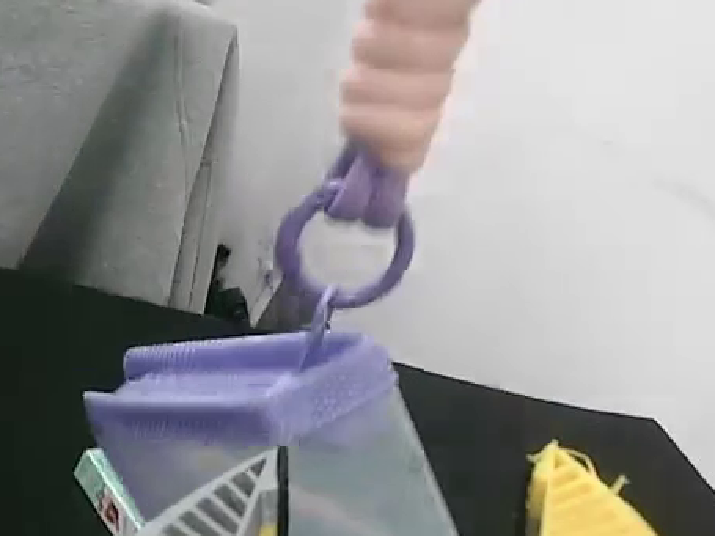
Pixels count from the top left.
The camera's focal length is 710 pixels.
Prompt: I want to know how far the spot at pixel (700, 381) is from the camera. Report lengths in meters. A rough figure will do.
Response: about 0.74 m

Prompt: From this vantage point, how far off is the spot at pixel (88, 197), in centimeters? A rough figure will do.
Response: about 55 cm

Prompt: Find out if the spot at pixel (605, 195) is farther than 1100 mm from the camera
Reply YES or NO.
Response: NO

